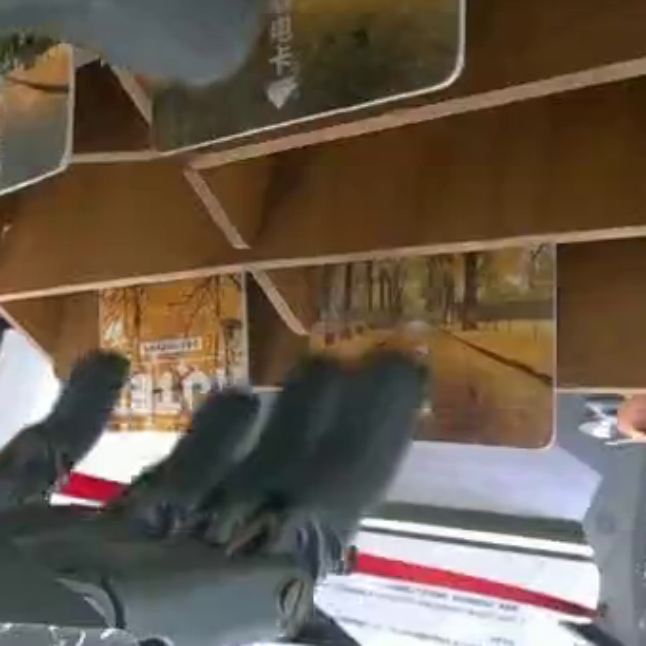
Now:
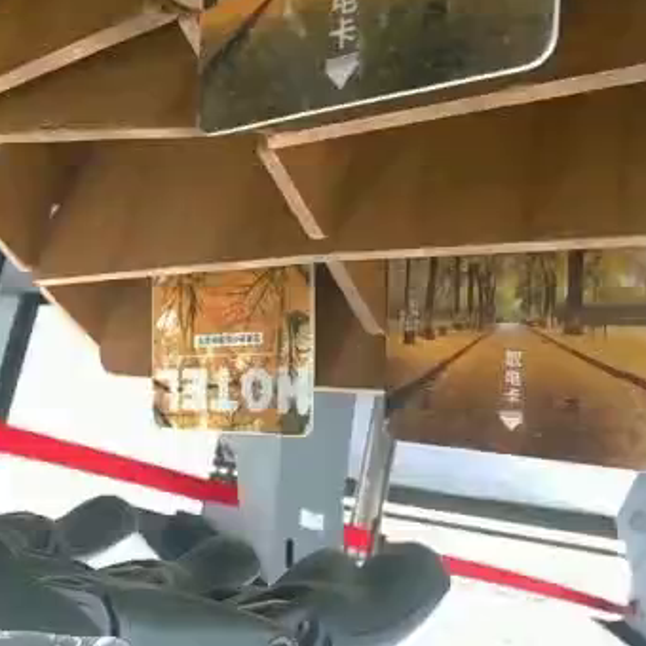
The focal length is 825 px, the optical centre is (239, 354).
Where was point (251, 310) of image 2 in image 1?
[190, 318]
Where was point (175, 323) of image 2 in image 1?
[122, 333]
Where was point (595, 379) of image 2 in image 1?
[490, 368]
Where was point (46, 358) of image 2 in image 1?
[13, 381]
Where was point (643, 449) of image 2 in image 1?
[531, 429]
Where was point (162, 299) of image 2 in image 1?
[109, 311]
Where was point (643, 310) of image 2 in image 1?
[528, 305]
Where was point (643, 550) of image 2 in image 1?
[609, 552]
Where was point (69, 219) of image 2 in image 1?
[19, 239]
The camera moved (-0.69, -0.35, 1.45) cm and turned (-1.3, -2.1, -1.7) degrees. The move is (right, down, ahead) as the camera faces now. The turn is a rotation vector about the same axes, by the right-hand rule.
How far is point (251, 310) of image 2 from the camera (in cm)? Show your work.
Same point in image 1: (190, 318)
Lens distortion: small
With the camera's turn undone = (190, 318) rotated by (1.3, 2.1, 1.7) degrees = (222, 298)
Parallax in x = 222 - 251 = -29 px
Pixels from centre = 222 - 239 = -17 px
Depth = (focal length · move right - pixels from centre · move ahead) / parallax = (825 · (-0.69) - (-17) · 1.45) / (-29) = (-569.25 - (-24.65)) / (-29) = -544.6 / (-29) = 18.8 cm
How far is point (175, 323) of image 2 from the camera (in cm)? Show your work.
Same point in image 1: (122, 333)
Lens distortion: small
With the camera's turn undone = (122, 333) rotated by (1.3, 2.1, 1.7) degrees = (154, 311)
Parallax in x = 154 - 175 = -21 px
Pixels from centre = 154 - 239 = -85 px
Depth = (focal length · move right - pixels from centre · move ahead) / parallax = (825 · (-0.69) - (-85) · 1.45) / (-21) = (-569.25 - (-123.25)) / (-21) = -446 / (-21) = 21.2 cm
